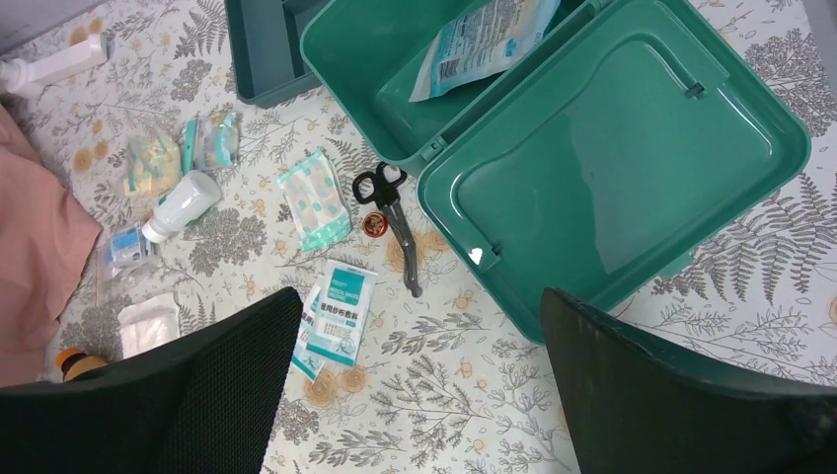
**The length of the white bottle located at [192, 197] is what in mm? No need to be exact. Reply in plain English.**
The maximum extent of the white bottle located at [192, 197] is roughly 105mm.

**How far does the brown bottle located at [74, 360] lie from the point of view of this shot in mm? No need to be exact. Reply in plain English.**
From the lens, the brown bottle located at [74, 360] is about 537mm away.

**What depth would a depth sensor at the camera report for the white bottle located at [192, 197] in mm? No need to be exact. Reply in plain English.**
As far as I can tell, the white bottle located at [192, 197] is 487mm from the camera.

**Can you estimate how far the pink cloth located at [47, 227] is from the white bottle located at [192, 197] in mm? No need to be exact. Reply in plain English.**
The distance separating the white bottle located at [192, 197] and the pink cloth located at [47, 227] is roughly 292mm.

